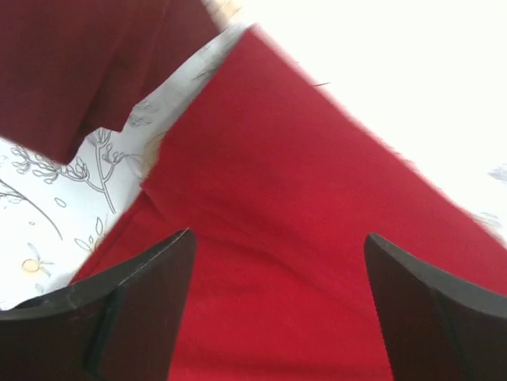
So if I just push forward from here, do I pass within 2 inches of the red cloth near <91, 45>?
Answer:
nope
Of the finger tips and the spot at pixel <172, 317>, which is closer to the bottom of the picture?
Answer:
The spot at pixel <172, 317> is nearer the bottom of the picture than the finger tips.
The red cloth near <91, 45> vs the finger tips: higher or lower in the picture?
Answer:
The red cloth near <91, 45> is higher in the picture.
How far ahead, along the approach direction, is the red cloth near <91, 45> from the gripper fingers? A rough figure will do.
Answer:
Counting only the direction the gripper points, the red cloth near <91, 45> is ahead of the jaw tips by 0.04 meters.
